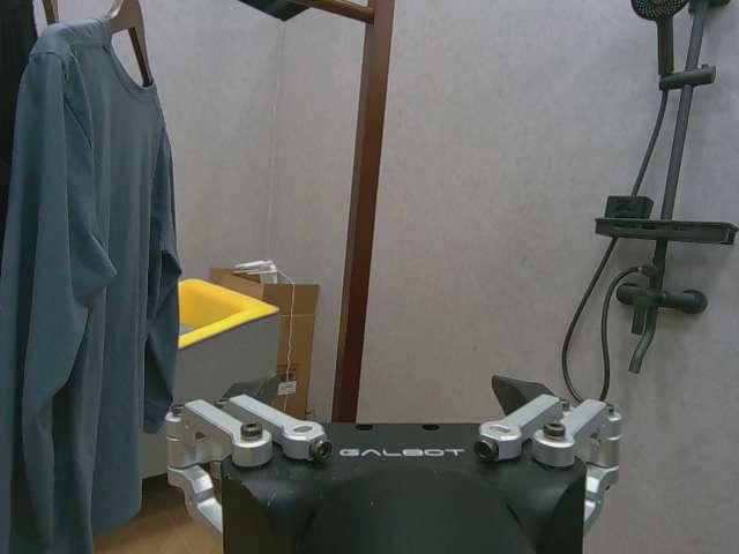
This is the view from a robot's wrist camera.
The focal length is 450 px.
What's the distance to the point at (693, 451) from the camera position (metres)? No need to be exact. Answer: 0.71 m
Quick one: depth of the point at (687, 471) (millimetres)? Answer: 719 mm
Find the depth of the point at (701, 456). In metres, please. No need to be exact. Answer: 0.70 m
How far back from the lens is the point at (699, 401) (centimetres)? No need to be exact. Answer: 71 cm
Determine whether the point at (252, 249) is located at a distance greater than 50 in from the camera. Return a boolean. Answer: true
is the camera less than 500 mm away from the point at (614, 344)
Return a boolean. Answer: false
